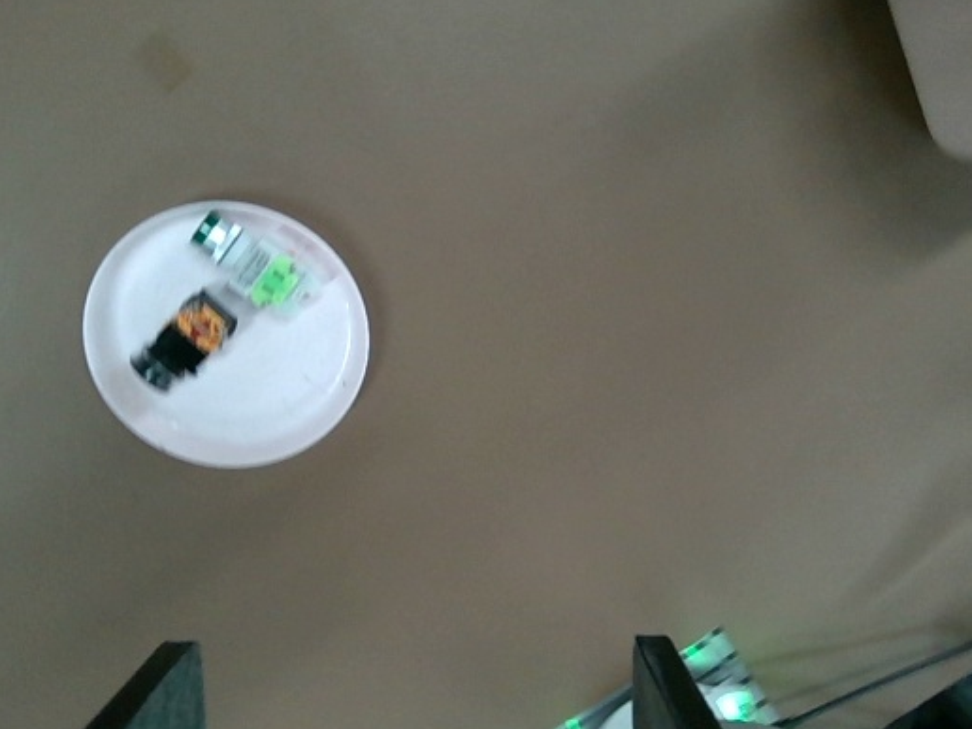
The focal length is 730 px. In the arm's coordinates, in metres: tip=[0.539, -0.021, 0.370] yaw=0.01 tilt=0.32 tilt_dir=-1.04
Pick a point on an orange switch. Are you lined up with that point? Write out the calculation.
Orange switch: at (185, 336)
Spot straight below the gripper: (363, 275)
Error right in the image: about -0.121 m
Error up in the image: about -0.030 m
Image right, in the arm's axes = (cos(yaw), sin(yaw)) = (cos(0.01), sin(0.01)) = (1.000, 0.010)
Image up, in the arm's axes = (-sin(yaw), cos(yaw)) = (-0.010, 1.000)
Move = error right * image right + error up * image up = -0.121 * (1.000, 0.010) + (-0.030) * (-0.010, 1.000) = (-0.121, -0.031) m
Goal = tip + move = (0.539, -0.021) + (-0.121, -0.031) = (0.418, -0.052) m
Distance to move = sqrt((-0.121)^2 + (-0.031)^2) = 0.125 m
Lined up (within 0.02 m)? 0.125 >= 0.02, so no
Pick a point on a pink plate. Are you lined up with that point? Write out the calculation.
Pink plate: at (266, 413)
Spot straight below the gripper: (363, 275)
Error right in the image: about -0.077 m
Error up in the image: about -0.097 m
Image right, in the arm's axes = (cos(yaw), sin(yaw)) = (cos(0.01), sin(0.01)) = (1.000, 0.010)
Image up, in the arm's axes = (-sin(yaw), cos(yaw)) = (-0.010, 1.000)
Move = error right * image right + error up * image up = -0.077 * (1.000, 0.010) + (-0.097) * (-0.010, 1.000) = (-0.076, -0.098) m
Goal = tip + move = (0.539, -0.021) + (-0.076, -0.098) = (0.463, -0.119) m
Distance to move = sqrt((-0.076)^2 + (-0.098)^2) = 0.124 m
Lined up (within 0.02 m)? 0.124 >= 0.02, so no
